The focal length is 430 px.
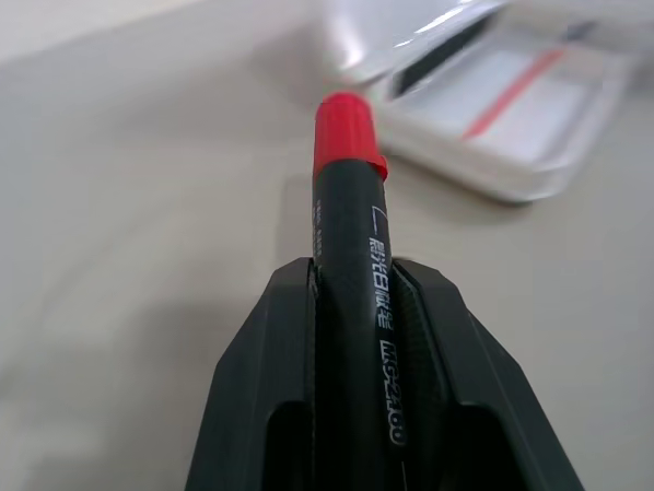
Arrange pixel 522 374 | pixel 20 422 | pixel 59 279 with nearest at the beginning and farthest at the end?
pixel 522 374, pixel 20 422, pixel 59 279

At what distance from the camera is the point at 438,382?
61mm

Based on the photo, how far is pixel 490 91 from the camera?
20.9 cm

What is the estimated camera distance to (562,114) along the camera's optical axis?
0.20m

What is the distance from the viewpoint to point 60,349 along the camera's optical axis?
0.11 metres

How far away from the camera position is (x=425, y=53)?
0.20 meters

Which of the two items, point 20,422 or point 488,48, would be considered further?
point 488,48

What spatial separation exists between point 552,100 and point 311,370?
0.20 meters

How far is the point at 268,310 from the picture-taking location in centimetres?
7.3

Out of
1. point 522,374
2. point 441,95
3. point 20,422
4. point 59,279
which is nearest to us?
point 522,374

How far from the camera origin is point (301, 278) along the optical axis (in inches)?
3.36

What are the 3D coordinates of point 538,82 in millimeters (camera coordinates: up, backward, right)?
(83, -217, 107)

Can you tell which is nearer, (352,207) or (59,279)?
(352,207)

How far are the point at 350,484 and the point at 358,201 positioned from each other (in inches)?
2.43

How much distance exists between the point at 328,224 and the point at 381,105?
0.09m

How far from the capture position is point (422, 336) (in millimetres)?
68

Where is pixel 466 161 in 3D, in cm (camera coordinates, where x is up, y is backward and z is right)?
(3.2, -16.2, 5.2)

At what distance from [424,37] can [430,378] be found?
181 mm

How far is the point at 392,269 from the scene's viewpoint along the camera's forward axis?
92mm

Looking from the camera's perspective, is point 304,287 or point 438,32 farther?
point 438,32

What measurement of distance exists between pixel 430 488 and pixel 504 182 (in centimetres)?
12.1

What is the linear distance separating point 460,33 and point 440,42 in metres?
0.02

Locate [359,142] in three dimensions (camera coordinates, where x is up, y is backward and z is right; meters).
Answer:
(0.029, -0.120, 0.009)
